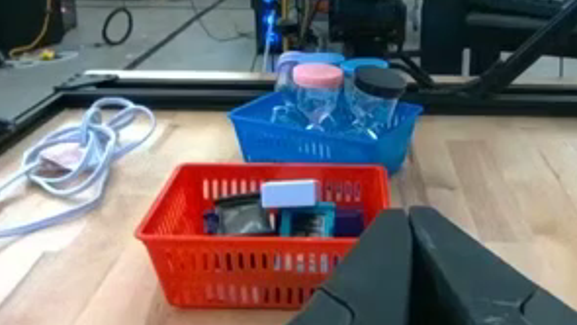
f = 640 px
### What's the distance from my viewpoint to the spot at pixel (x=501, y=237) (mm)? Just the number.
477

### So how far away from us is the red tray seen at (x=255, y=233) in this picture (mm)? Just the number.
404

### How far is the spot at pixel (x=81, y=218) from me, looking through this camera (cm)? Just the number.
53.1

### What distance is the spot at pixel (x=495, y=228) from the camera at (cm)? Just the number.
49.4

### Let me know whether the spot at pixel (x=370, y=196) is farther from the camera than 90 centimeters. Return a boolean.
False

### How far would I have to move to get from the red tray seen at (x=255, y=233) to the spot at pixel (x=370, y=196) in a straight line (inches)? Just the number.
3.9

